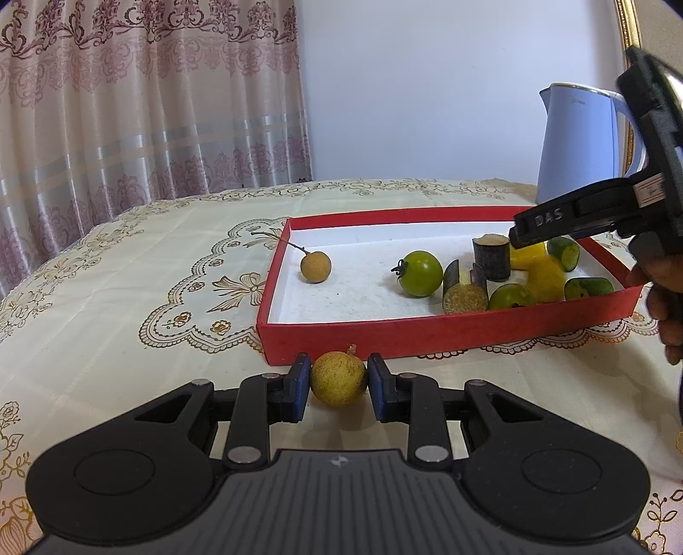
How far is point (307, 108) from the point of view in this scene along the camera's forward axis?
1232 millimetres

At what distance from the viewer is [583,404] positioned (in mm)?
141

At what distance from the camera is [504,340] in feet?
0.635

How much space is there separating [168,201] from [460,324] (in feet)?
2.303

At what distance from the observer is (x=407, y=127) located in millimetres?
1129

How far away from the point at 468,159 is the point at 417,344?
115.1 centimetres

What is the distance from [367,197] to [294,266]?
25.9cm

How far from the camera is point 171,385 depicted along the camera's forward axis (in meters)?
0.183

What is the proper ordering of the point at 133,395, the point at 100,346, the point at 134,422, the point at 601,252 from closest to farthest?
the point at 134,422, the point at 133,395, the point at 100,346, the point at 601,252

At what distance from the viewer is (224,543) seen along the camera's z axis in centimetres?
3.6

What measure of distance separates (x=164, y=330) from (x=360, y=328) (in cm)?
16.8

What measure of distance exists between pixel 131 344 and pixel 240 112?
1.078 meters

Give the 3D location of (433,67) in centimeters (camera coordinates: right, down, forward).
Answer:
(35.7, -81.5, 96.4)

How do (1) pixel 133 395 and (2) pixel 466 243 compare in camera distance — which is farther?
(2) pixel 466 243

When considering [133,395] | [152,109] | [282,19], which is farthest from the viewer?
[282,19]

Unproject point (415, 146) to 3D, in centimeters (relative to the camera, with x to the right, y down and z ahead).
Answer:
(30.3, -54.2, 115.4)

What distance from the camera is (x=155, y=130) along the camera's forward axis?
0.785 metres

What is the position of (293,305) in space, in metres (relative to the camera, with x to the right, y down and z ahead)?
(-0.037, 0.017, 0.256)

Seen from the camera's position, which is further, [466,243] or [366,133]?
[366,133]

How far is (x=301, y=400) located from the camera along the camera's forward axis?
0.106 m

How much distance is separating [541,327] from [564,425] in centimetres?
15.4

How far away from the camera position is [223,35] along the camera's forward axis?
0.806 meters
